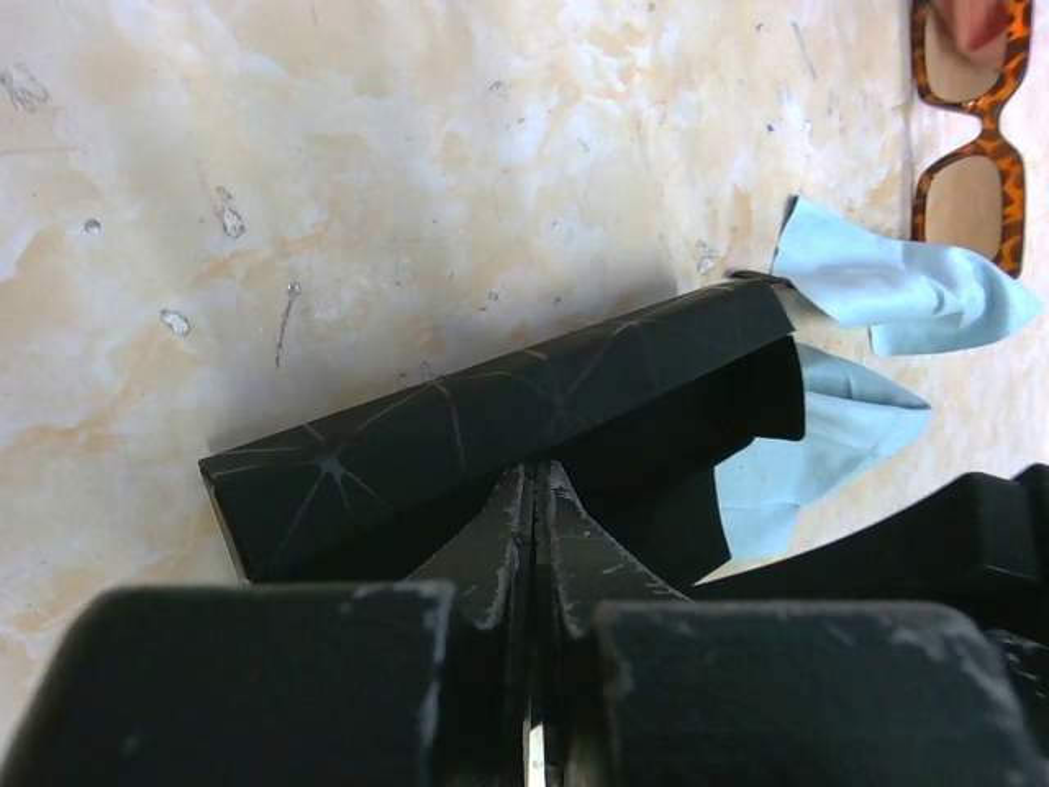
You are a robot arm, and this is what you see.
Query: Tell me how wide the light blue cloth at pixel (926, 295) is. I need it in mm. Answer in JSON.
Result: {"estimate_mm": 55}
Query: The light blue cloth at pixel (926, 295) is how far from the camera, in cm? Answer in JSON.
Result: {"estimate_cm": 25.4}
